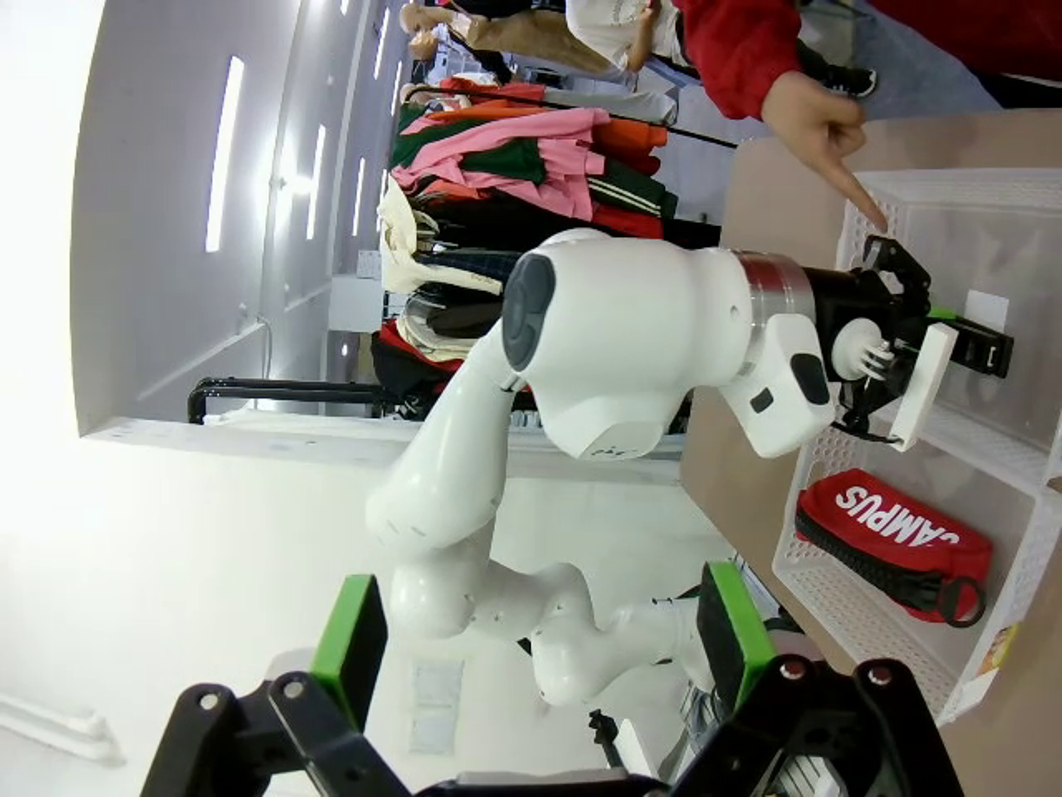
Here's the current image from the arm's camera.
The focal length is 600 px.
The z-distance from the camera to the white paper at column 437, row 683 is 194.3 centimetres.
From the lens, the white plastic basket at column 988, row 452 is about 35.0 centimetres away.
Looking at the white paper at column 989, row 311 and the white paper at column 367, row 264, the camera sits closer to the white paper at column 989, row 311.
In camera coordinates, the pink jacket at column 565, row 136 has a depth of 172.3 centimetres.
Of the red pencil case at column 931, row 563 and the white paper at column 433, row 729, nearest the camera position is the red pencil case.
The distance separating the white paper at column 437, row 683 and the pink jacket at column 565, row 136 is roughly 186.5 centimetres.
